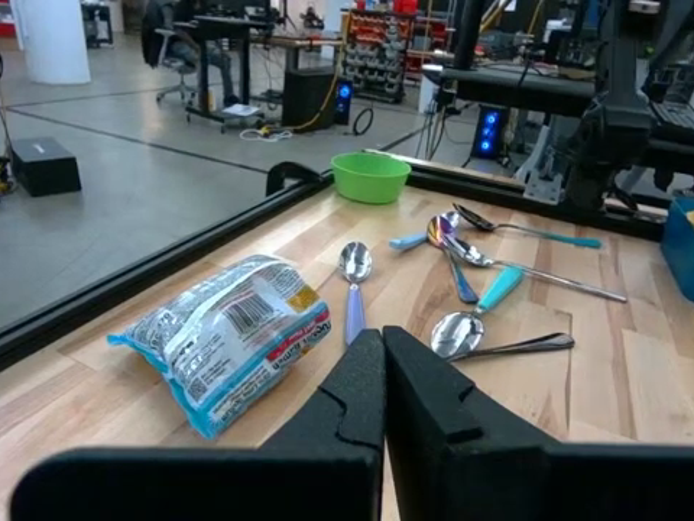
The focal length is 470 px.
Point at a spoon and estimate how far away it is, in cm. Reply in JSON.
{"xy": [354, 265], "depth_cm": 48.6}
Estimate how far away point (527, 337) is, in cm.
41.5
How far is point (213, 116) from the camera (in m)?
4.323
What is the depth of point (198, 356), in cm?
28.9
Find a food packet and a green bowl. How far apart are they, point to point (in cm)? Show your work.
Food packet: at (223, 339), depth ~ 29.4 cm
Green bowl: at (370, 174), depth ~ 68.3 cm
Offset across the image ~ 21.6 cm
Depth offset = 68.3 - 29.4 = 38.9 cm
Total distance = sqrt(offset across the image**2 + depth offset**2) = sqrt(21.6**2 + 38.9**2) = 44.5 cm
